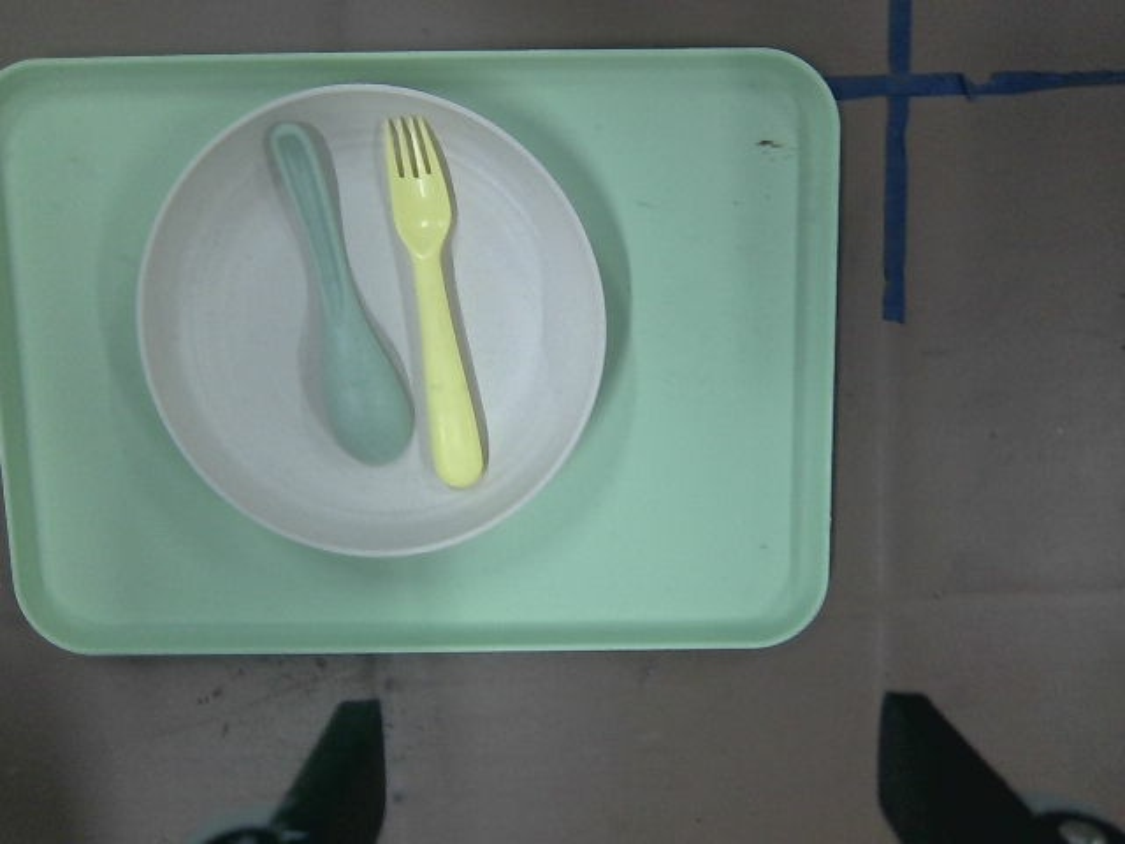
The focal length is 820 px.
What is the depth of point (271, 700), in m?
0.39
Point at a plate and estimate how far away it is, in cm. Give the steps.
Pixel: (224, 294)
Endpoints: (371, 85), (371, 554)
Span in the image = 554 − 85 = 469 px
True span ≈ 20.1 cm
Distance = focal length × true span ÷ span in the image = 820 × 20.1 ÷ 469 = 35.1 cm
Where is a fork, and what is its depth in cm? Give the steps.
Pixel: (415, 171)
Endpoints: (407, 118), (464, 486)
Span in the image = √((464 − 407)² + (486 − 118)²) = 372 px
True span ≈ 16.1 cm
Distance = focal length × true span ÷ span in the image = 820 × 16.1 ÷ 372 = 35.5 cm
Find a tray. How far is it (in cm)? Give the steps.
Pixel: (677, 535)
Endpoints: (416, 54), (423, 650)
Span in the image = √((423 − 416)² + (650 − 54)²) = 596 px
True span ≈ 26.9 cm
Distance = focal length × true span ÷ span in the image = 820 × 26.9 ÷ 596 = 37.0 cm
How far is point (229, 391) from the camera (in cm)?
36.5
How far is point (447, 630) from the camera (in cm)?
38.7
